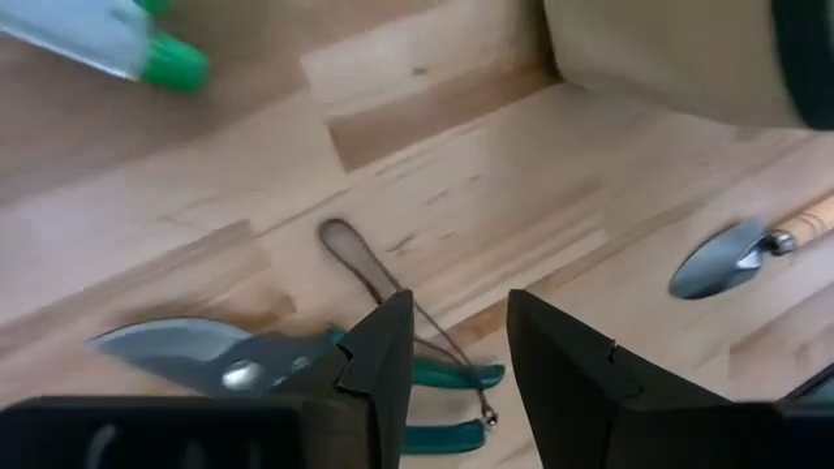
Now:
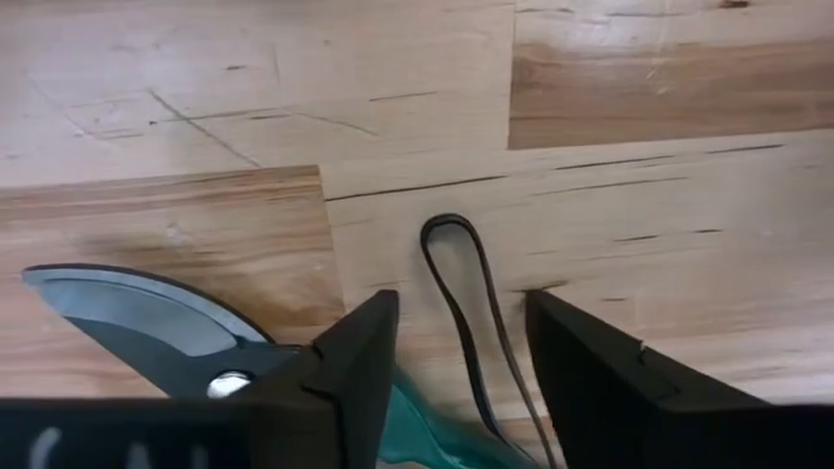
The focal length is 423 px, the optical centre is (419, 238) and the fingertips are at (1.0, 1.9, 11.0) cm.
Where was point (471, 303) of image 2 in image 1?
[369, 270]
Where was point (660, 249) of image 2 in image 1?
[455, 198]
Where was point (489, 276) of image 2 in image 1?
[369, 249]
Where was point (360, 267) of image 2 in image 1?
[294, 270]
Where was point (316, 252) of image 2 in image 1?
[261, 271]
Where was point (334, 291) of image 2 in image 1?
[281, 291]
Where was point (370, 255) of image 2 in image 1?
[296, 261]
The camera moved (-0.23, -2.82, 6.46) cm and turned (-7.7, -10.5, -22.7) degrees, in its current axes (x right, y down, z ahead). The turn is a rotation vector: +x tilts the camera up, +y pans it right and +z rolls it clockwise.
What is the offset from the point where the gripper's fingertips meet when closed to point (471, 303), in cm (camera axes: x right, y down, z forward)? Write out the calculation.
Match in image 1: (369, 270)
Lens distortion: small
With the camera's turn undone = (369, 270) rotated by (7.7, 10.5, 22.7) degrees = (448, 208)
Parallax in y = 208 - 303 = -95 px
Pixels from centre = 208 - 238 = -30 px
Depth = (focal length * move down - pixels from centre * move ahead) / parallax = (423 * (-2.82) - (-30) * 6.46) / (-95) = (-1192.86 - (-193.8)) / (-95) = -999.06 / (-95) = 10.5 cm
Right of the camera = (x - centre x) * depth / focal length = (471 - 419) * 10.5 / 423 = 1.3 cm
Down from the camera = (y - centre y) * depth / focal length = (303 - 238) * 10.5 / 423 = 1.6 cm
Offset = (right, down, depth) - fingertips = (1.3, 1.6, 10.5) - (1.0, 1.9, 11.0) = (0.3, -0.3, -0.5) cm
If I closed now, would that point be between the fingertips? yes
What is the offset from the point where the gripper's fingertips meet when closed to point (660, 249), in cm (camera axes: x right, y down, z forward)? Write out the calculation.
Match in image 1: (455, 198)
Lens distortion: small
With the camera's turn undone = (455, 198) rotated by (7.7, 10.5, 22.7) degrees = (560, 172)
Parallax in x = 560 - 660 = -100 px
Pixels from centre = 560 - 419 = 141 px
Depth = (focal length * move right - pixels from centre * move ahead) / parallax = (423 * (-0.23) - 141 * 6.46) / (-100) = (-97.29 - 910.86) / (-100) = -1008.15 / (-100) = 10.1 cm
Right of the camera = (x - centre x) * depth / focal length = (660 - 419) * 10.1 / 423 = 5.8 cm
Down from the camera = (y - centre y) * depth / focal length = (249 - 238) * 10.1 / 423 = 0.3 cm
Offset = (right, down, depth) - fingertips = (5.8, 0.3, 10.1) - (1.0, 1.9, 11.0) = (4.8, -1.6, -0.9) cm
If I closed now, would that point be between the fingertips? no
